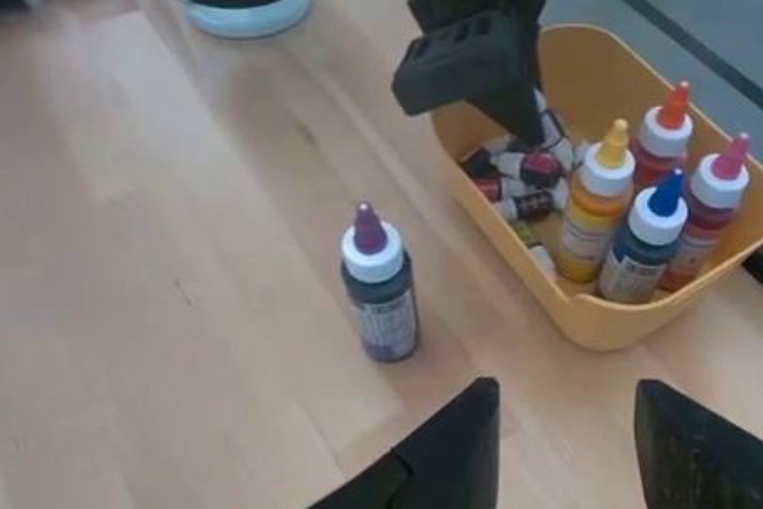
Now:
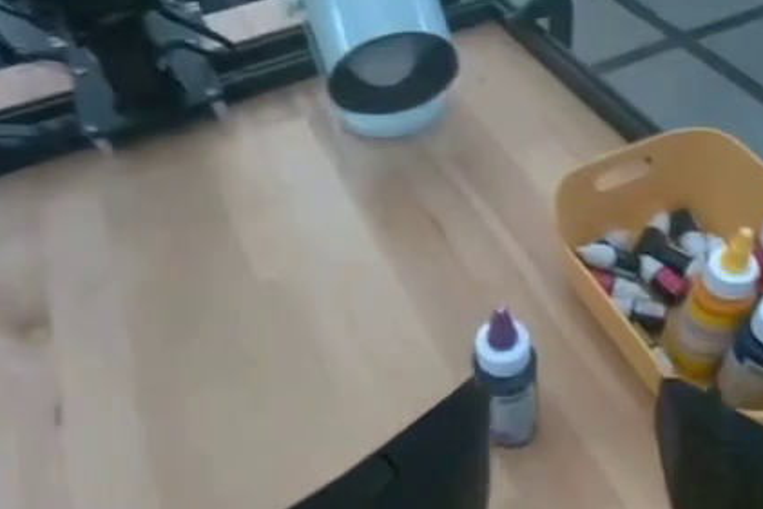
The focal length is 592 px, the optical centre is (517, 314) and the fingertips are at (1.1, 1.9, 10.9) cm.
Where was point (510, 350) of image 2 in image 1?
[379, 252]
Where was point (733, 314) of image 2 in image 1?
[611, 212]
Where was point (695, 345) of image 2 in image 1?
[576, 247]
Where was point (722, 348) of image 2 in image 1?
[602, 249]
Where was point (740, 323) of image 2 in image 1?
[618, 221]
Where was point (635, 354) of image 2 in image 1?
[518, 260]
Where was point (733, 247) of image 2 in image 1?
[609, 141]
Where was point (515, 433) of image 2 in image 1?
[396, 345]
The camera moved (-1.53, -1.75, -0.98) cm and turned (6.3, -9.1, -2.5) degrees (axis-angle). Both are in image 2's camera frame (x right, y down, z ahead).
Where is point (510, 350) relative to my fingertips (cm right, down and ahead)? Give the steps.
Same point in image 1: (379, 252)
Lens distortion: small
Corrected for the turn = (379, 252) rotated by (-6.3, 9.1, 2.5) degrees = (477, 314)
Shift in y = 314 - 350 = -36 px
Pixels from centre = 314 - 314 = 0 px
Depth = (focal length × move down - pixels from centre × move ahead) / shift = (592 × (-1.75) - 0 × (-0.98)) / (-36) = (-1036 - 0) / (-36) = -1036 / (-36) = 28.8 cm
Right of the camera = (x - centre x) × depth / focal length = (510 - 517) × 28.8 / 592 = -0.3 cm
Down from the camera = (y - centre y) × depth / focal length = (350 - 314) × 28.8 / 592 = 1.8 cm
From the fingertips = (right, down, depth) - fingertips = (-0.3, 1.8, 28.8) - (1.1, 1.9, 10.9) = (-1.4, -0.1, 17.9) cm
Between the fingers? no
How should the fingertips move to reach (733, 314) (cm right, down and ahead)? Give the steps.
Same point in image 1: (611, 212)
Lens distortion: small
Corrected for the turn = (611, 212) rotated by (-6.3, 9.1, 2.5) degrees = (712, 282)
Shift in y = 282 - 314 = -32 px
Pixels from centre = 282 - 314 = -32 px
Depth = (focal length × move down - pixels from centre × move ahead) / shift = (592 × (-1.75) - (-32) × (-0.98)) / (-32) = (-1036 - 31.36) / (-32) = -1067.36 / (-32) = 33.4 cm
Right of the camera = (x - centre x) × depth / focal length = (733 - 517) × 33.4 / 592 = 12.2 cm
Down from the camera = (y - centre y) × depth / focal length = (314 - 314) × 33.4 / 592 = 0.0 cm
From the fingertips = (right, down, depth) - fingertips = (12.2, 0.0, 33.4) - (1.1, 1.9, 10.9) = (11.1, -1.9, 22.5) cm
Between the fingers? no
